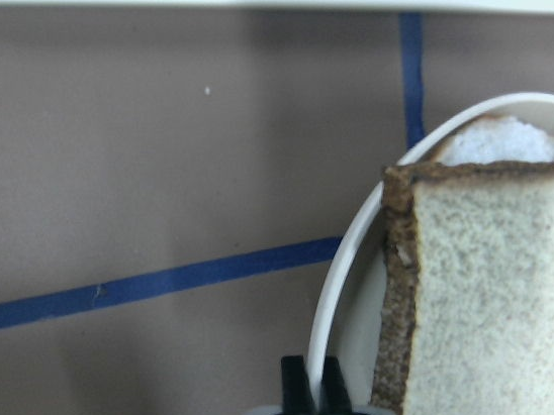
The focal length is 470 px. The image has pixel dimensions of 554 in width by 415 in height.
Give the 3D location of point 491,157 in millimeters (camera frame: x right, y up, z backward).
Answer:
(79, 19, -173)

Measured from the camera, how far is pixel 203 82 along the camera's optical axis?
7.54 inches

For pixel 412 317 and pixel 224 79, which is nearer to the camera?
pixel 412 317

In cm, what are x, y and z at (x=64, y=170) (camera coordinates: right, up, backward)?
(-8.3, 1.5, -18.2)

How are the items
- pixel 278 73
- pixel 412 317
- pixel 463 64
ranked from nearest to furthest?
1. pixel 412 317
2. pixel 278 73
3. pixel 463 64

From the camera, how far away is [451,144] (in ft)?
0.550

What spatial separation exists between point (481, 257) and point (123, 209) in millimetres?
134

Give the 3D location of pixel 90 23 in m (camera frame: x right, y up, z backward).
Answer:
(-0.071, 0.070, -0.178)

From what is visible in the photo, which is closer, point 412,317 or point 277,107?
point 412,317

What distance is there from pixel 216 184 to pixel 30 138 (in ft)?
0.240

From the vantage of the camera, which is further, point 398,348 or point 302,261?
point 302,261

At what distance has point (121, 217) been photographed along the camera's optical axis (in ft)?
0.621

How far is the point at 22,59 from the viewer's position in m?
0.175

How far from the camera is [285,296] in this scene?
212mm

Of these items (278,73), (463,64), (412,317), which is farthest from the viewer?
(463,64)

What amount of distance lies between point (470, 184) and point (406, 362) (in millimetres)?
58

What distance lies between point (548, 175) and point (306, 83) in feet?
0.334

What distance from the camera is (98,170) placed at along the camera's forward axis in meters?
0.186

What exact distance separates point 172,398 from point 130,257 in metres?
0.066

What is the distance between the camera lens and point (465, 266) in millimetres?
142

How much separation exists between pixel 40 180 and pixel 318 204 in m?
0.115

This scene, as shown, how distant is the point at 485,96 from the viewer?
22.8 centimetres

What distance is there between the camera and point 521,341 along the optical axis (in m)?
0.155
